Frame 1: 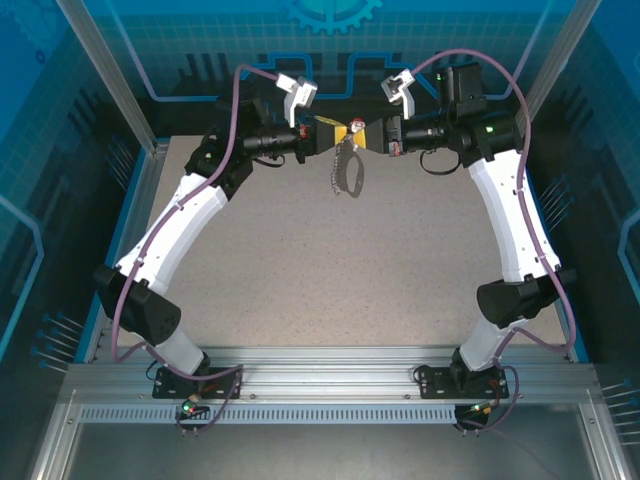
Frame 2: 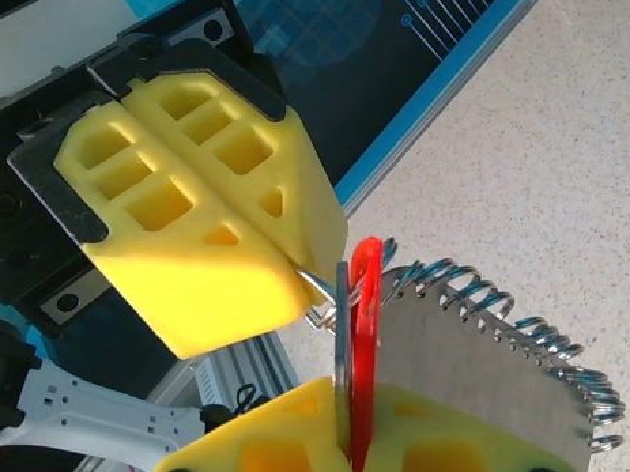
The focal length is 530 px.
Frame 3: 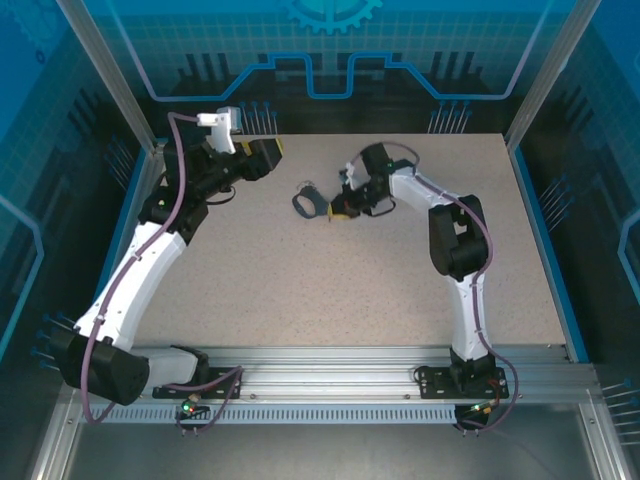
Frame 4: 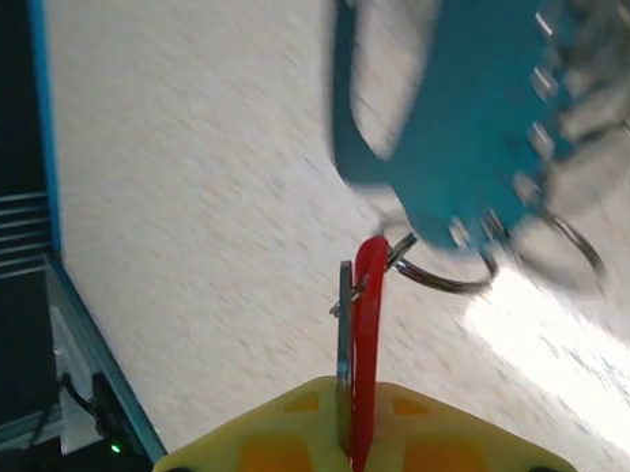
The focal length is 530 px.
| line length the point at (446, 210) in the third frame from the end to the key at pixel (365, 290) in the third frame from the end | 62.1 centimeters. |
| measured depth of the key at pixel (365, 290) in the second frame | 7.6 centimeters. |
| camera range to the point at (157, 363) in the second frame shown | 95.0 centimeters. |
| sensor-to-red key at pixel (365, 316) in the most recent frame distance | 6.6 centimeters. |
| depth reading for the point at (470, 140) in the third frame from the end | 69.9 centimeters. |
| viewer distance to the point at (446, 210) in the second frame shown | 67.4 centimeters. |
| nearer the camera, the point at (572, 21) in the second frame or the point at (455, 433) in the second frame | The point at (455, 433) in the second frame. |
